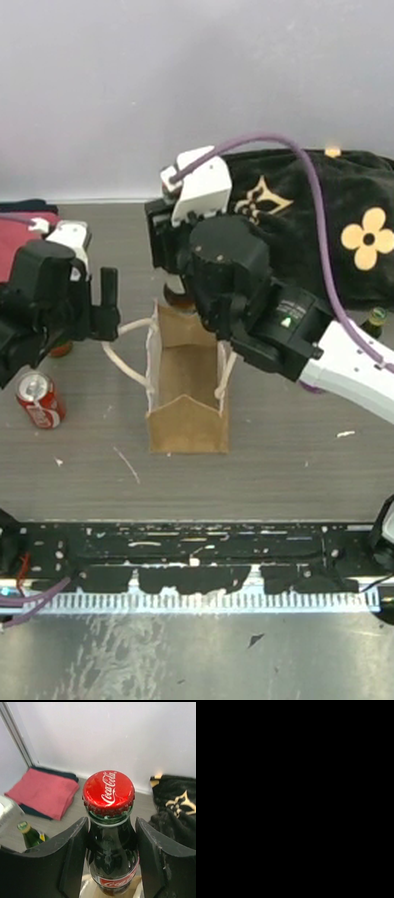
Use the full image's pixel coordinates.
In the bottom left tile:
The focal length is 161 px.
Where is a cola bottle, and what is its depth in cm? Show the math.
Position in the image: (110, 845)
Endpoints: (88, 834), (134, 831)
Size in the image = sqrt((134 - 88)^2 + (834 - 831)^2) = 46 px
Physical size: about 3.9 cm
Depth = focal length * physical size / size in the image = 161 * 3.9 / 46 = 13.7 cm
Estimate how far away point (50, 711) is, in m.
0.581
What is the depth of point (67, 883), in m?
0.083
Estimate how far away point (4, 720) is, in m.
0.632
